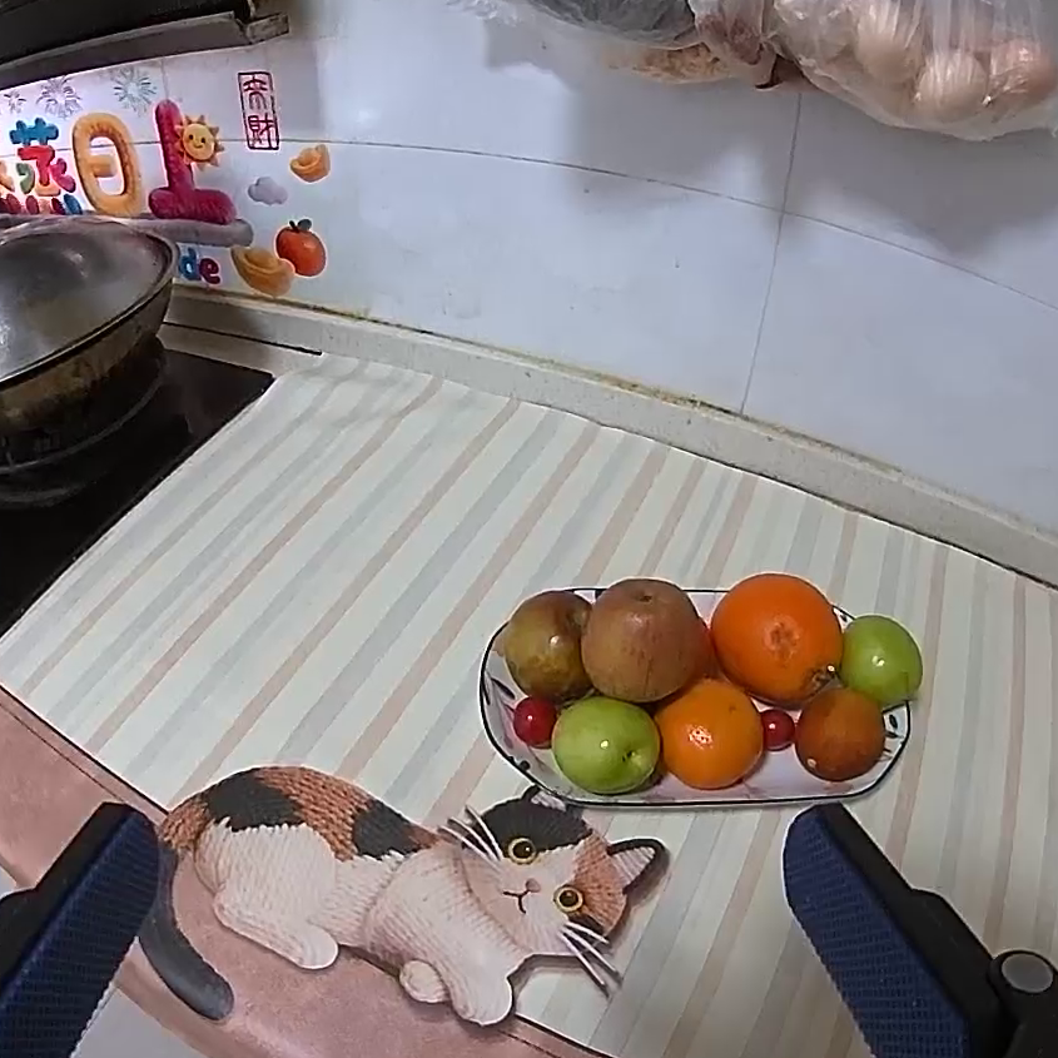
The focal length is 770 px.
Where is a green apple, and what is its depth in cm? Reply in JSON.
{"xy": [604, 743], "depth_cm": 39.2}
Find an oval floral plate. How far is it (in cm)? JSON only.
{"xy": [778, 776], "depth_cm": 42.6}
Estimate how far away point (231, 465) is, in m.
0.65
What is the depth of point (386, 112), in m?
0.55
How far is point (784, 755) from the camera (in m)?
0.44
